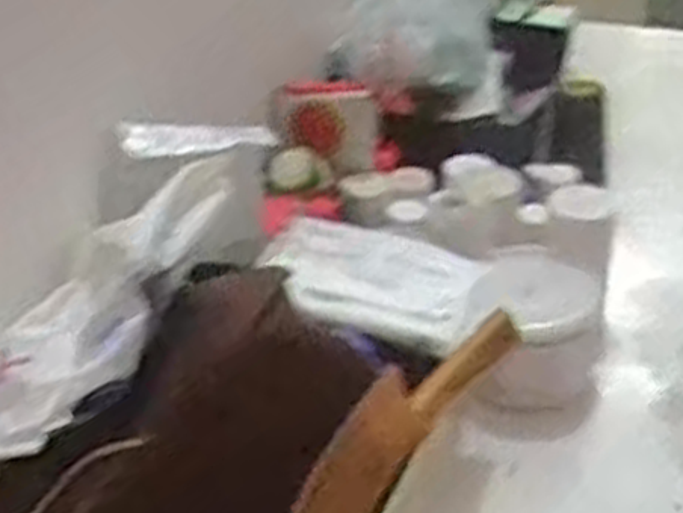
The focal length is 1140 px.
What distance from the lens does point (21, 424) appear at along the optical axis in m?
0.521

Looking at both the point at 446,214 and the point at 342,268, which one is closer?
the point at 342,268

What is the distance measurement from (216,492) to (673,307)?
1.622ft

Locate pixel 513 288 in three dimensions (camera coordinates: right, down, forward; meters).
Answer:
(0.121, 0.022, 0.799)

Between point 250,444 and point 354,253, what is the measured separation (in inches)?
8.55

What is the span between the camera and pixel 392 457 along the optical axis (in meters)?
0.599

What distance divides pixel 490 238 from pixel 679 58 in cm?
74.2

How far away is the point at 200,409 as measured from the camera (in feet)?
1.819

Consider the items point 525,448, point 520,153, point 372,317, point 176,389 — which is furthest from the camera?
point 520,153

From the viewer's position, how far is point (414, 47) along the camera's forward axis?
1025 millimetres

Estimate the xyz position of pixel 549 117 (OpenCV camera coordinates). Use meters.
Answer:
(0.198, -0.133, 1.079)

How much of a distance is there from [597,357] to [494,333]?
21.9 cm

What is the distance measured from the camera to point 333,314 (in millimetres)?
686

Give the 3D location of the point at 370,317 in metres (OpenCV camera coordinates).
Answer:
(0.018, 0.036, 0.688)

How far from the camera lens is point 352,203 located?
0.952 metres

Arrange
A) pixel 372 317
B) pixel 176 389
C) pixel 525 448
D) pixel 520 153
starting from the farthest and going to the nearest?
1. pixel 520 153
2. pixel 525 448
3. pixel 372 317
4. pixel 176 389

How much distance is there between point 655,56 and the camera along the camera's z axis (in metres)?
1.491

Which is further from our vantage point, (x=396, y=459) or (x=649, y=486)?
(x=649, y=486)

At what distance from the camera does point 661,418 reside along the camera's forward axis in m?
0.805

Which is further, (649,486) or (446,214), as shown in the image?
(446,214)

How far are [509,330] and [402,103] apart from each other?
0.398 metres

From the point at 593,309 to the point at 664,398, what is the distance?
0.290 feet

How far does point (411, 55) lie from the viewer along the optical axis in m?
1.022
